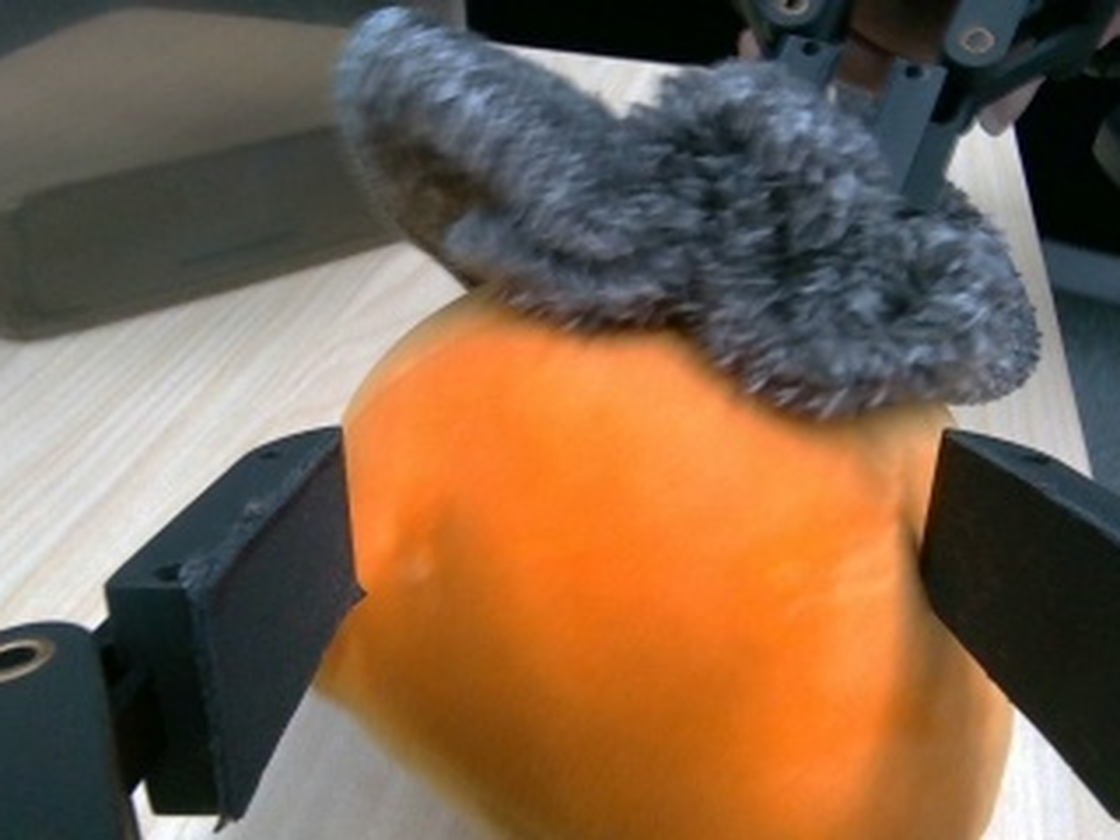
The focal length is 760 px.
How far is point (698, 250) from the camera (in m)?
0.108
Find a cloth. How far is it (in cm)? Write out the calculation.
Location: (705, 225)
Opposite edges: (643, 326), (744, 61)
Size in pixels = √((744 − 643)² + (326 − 61)²) = 284 px
Actual size ≈ 4.0 cm
Depth = focal length × actual size ÷ size in pixels = 760 × 4.0 ÷ 284 = 10.7 cm
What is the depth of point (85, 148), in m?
0.243
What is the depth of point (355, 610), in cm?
10.0
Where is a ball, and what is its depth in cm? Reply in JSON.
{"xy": [635, 579], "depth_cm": 10.2}
